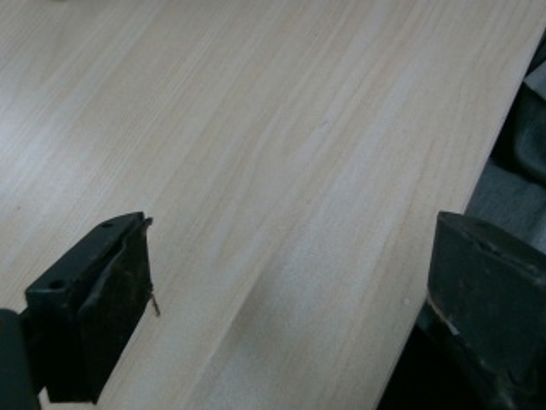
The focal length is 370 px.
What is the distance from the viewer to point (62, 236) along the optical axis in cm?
16.6

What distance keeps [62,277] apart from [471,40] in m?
0.158

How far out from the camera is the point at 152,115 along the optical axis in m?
0.181

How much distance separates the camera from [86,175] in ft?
0.584

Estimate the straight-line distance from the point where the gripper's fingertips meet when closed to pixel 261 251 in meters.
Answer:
0.025

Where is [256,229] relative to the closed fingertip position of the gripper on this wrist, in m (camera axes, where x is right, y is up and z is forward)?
(-0.012, -0.003, 0.025)

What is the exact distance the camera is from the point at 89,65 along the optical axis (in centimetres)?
21.6

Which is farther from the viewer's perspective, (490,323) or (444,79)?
(444,79)

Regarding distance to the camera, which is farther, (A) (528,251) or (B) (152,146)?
(B) (152,146)

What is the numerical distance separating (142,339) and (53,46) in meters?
0.211

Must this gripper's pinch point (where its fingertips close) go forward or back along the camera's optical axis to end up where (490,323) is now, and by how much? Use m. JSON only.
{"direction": "back", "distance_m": 0.039}

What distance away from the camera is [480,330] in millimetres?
77

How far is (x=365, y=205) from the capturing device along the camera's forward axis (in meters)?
0.129

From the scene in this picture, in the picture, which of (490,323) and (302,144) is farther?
(302,144)

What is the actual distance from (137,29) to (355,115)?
0.493 ft

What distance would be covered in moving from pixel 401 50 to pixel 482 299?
111 millimetres

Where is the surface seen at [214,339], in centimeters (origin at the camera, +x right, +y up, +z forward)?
(-2.0, -4.6, 12.6)

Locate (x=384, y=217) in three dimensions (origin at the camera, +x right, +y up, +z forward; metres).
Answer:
(0.037, -0.004, 0.126)

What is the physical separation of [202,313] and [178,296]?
0.012 m

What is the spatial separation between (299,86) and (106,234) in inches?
4.23

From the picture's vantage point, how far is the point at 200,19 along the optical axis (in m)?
0.201

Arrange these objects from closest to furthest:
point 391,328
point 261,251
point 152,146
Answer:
point 391,328 → point 261,251 → point 152,146

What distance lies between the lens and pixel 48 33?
0.814ft

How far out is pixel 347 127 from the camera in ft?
0.474

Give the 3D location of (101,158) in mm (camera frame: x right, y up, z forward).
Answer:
(-85, 23, 180)

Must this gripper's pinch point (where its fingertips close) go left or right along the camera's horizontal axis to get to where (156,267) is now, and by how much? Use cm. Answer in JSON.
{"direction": "left", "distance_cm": 5.2}

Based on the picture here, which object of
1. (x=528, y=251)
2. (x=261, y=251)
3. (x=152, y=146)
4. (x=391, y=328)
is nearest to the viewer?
(x=528, y=251)
